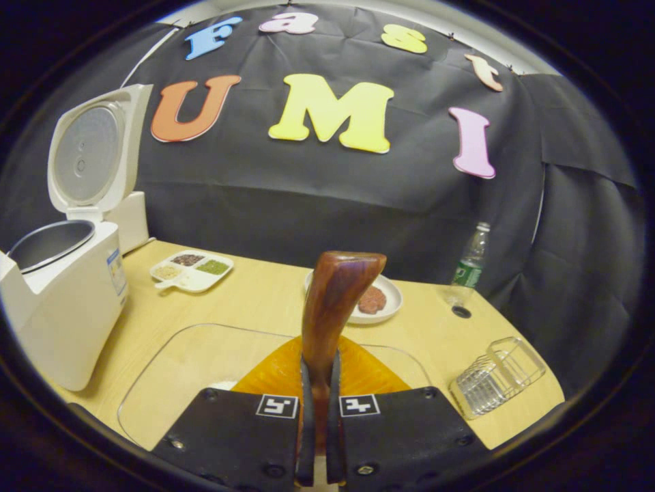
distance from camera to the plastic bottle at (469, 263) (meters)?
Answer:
About 0.437 meters.
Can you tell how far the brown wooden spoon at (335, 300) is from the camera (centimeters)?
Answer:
8.8 centimeters from the camera.
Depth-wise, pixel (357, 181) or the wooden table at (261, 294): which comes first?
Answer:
The wooden table at (261, 294) is nearer.
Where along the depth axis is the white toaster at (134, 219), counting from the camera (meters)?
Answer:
I'd estimate 0.375 meters.
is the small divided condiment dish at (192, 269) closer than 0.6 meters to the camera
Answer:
Yes
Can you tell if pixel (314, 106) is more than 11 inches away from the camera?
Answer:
Yes
